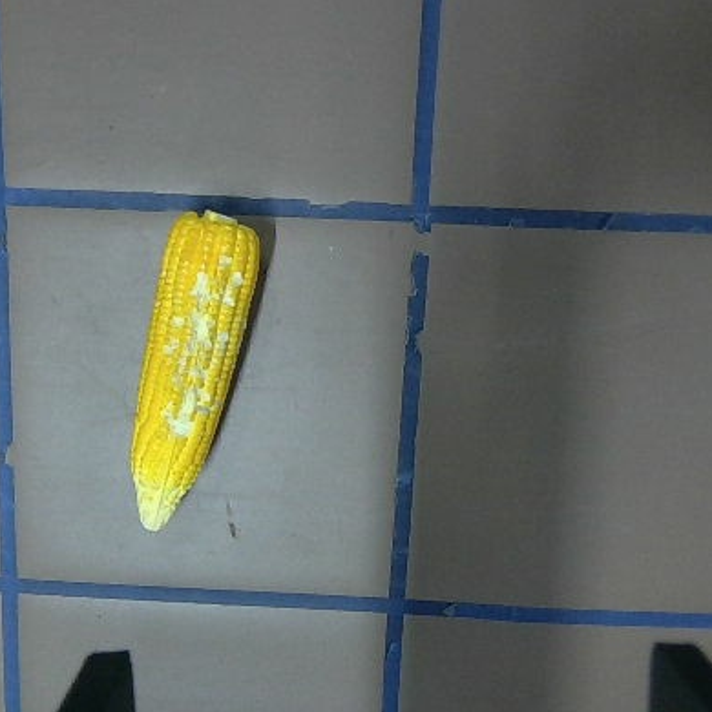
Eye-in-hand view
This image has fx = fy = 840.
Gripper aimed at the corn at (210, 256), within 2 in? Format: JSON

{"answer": false}

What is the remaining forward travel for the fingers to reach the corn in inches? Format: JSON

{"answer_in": 11.3}

